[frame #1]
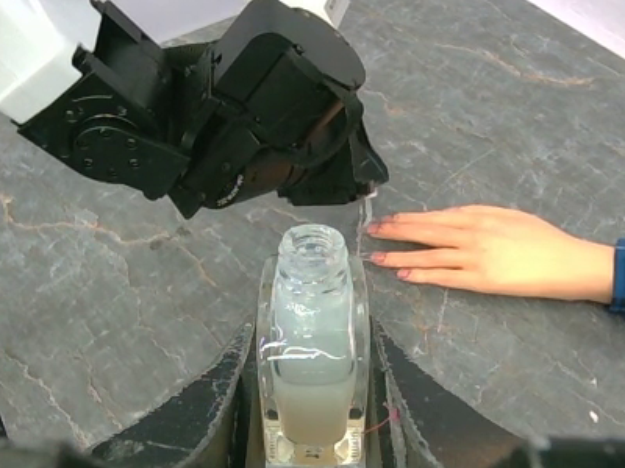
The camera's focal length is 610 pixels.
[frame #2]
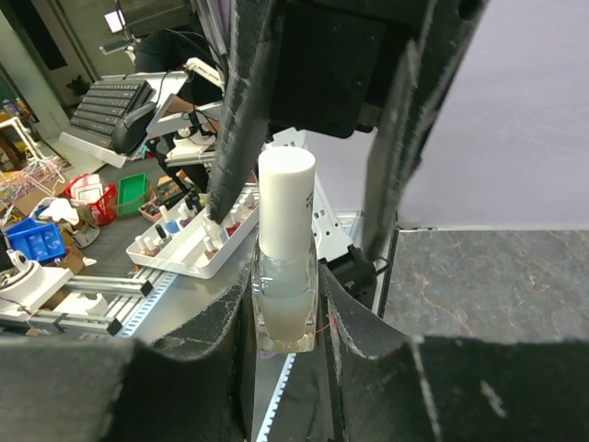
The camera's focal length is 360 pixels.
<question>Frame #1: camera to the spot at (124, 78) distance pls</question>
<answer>306 mm</answer>
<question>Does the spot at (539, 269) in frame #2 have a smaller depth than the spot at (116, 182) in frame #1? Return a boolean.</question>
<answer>false</answer>
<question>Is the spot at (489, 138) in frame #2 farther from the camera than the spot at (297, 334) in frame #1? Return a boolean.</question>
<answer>true</answer>
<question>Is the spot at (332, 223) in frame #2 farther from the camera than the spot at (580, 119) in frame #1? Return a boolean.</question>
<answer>false</answer>
